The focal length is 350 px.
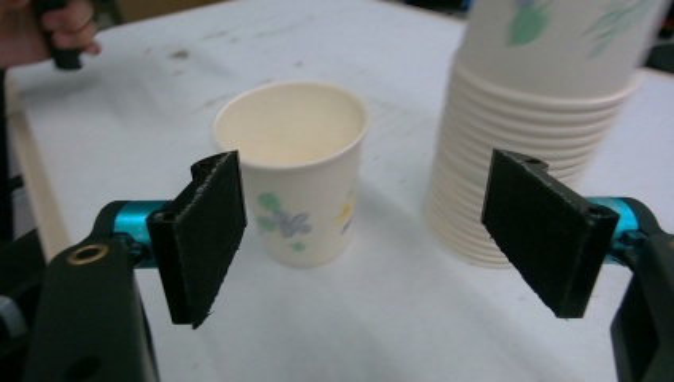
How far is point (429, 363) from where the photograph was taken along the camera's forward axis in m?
0.15

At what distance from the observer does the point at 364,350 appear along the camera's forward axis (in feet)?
0.52

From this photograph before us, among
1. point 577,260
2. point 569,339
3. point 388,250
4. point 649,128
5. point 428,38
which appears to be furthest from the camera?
point 428,38

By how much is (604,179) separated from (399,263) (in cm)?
16.6

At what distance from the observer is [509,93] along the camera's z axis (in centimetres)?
13.0

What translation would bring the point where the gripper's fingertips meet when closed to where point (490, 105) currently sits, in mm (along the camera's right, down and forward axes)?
(52, -40, 25)

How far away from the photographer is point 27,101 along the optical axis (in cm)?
35.3

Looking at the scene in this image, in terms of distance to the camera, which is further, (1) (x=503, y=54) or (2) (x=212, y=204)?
(1) (x=503, y=54)

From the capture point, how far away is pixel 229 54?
1.393 ft

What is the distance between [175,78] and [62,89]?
0.12 m

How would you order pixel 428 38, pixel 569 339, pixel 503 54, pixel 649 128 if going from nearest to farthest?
pixel 503 54 < pixel 569 339 < pixel 649 128 < pixel 428 38

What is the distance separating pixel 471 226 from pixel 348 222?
0.209 feet

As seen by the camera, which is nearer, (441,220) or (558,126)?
(558,126)

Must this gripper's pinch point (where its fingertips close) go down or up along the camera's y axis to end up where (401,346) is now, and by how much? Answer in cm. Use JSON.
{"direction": "down", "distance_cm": 6.5}

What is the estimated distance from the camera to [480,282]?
0.18 m

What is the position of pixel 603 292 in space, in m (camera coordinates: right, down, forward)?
(0.137, 0.052, 0.177)

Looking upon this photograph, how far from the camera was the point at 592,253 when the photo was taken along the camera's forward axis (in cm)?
7.0

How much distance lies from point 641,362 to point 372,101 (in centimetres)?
29.2

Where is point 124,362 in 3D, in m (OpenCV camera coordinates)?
(-0.028, 0.023, 0.046)

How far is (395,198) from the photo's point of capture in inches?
9.08

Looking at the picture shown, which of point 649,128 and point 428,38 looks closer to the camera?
point 649,128

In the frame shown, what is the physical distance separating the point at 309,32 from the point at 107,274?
475 mm

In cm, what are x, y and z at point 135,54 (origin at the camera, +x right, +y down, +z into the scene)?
(-25.4, -17.1, 43.4)

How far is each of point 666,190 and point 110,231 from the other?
31.2 centimetres

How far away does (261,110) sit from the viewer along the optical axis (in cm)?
18.2

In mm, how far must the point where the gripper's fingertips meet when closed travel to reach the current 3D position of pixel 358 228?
102

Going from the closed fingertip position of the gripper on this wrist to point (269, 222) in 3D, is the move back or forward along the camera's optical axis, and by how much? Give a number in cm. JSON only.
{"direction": "forward", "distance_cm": 5.3}
